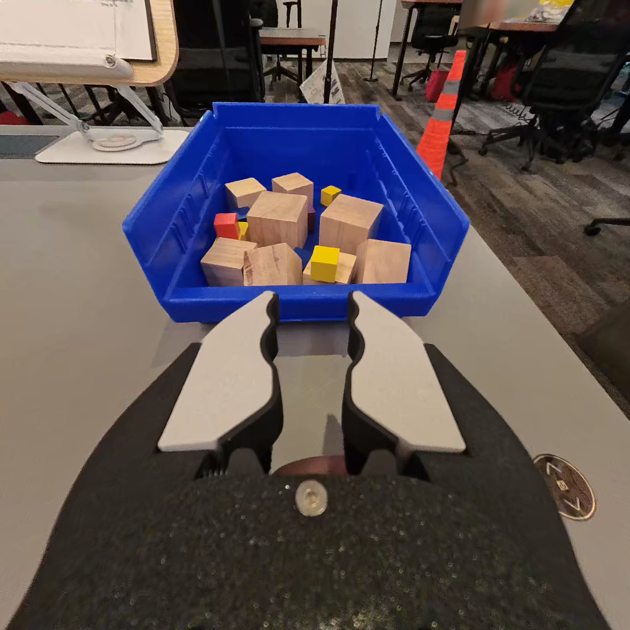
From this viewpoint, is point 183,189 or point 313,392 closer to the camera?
point 313,392

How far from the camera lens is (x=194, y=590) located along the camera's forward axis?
0.128 feet

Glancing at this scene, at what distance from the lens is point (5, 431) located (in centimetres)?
17.6

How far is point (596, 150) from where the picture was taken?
2417 millimetres

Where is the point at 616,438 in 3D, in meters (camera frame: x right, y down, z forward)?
(0.209, 0.085, 0.183)

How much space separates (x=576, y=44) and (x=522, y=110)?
1547mm

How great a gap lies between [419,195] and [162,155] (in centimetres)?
46.6

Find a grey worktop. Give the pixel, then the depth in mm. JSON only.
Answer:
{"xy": [68, 273], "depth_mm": 274}

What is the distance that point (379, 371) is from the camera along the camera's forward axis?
8.2cm

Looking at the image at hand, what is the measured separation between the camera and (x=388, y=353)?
89 mm

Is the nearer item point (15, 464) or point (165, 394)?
point (165, 394)

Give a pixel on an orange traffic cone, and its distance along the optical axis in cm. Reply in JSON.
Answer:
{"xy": [440, 126], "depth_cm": 152.5}

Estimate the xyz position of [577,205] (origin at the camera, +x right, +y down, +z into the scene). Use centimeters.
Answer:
(176.1, -73.8, 177.7)

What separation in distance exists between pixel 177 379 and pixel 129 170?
51.3 centimetres

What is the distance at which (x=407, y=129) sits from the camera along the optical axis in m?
2.702

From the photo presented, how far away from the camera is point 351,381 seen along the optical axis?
0.079 metres

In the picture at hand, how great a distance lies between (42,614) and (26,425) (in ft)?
0.691

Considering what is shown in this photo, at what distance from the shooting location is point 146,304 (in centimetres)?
25.1

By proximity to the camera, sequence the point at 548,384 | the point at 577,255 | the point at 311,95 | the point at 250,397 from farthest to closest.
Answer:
the point at 311,95 > the point at 577,255 > the point at 548,384 > the point at 250,397
